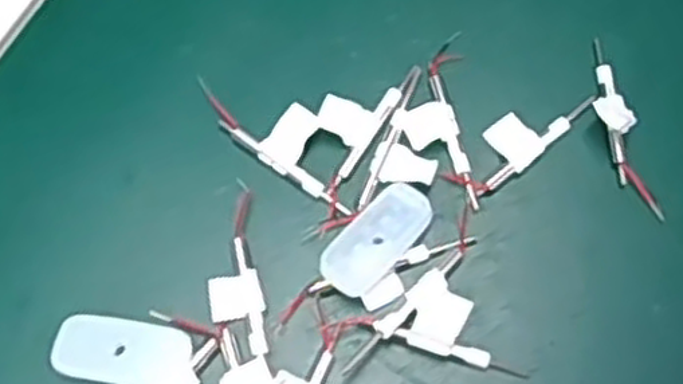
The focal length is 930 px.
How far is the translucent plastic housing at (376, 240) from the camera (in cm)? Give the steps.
Endpoints: (330, 285), (423, 193)
Actual size ≈ 4.4 cm
Size in pixels = √((423 - 330)² + (285 - 193)²) = 131 px
Depth = focal length × actual size / size in pixels = 930 × 4.4 / 131 = 31.2 cm
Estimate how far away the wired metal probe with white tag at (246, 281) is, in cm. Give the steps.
Endpoints: (239, 181), (260, 356)
Actual size ≈ 5.8 cm
Size in pixels = √((260 - 239)² + (356 - 181)²) = 176 px
Depth = focal length × actual size / size in pixels = 930 × 5.8 / 176 = 30.6 cm
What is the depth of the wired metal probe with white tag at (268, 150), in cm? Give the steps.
Endpoints: (198, 77), (353, 213)
Actual size ≈ 7.3 cm
Size in pixels = √((353 - 198)² + (213 - 77)²) = 206 px
Depth = focal length × actual size / size in pixels = 930 × 7.3 / 206 = 33.0 cm
